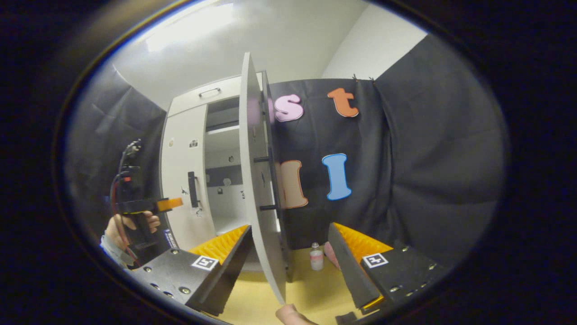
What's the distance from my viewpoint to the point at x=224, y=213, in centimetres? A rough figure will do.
~76 cm
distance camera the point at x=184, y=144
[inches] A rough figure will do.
~19 in
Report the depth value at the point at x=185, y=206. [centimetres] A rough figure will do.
~45 cm
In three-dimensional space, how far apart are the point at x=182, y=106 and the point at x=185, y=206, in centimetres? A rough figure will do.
~53 cm
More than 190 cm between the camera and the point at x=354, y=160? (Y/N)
N
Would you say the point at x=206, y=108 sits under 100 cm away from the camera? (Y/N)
Y
